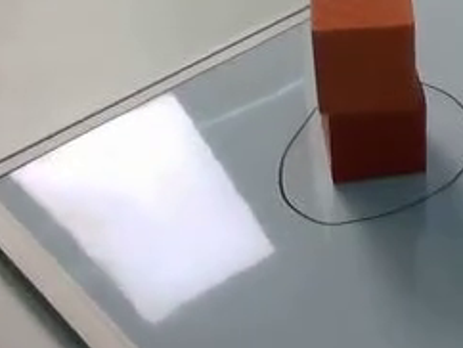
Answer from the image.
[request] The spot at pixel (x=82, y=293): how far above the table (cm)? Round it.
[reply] ~0 cm
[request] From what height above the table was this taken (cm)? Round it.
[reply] ~40 cm
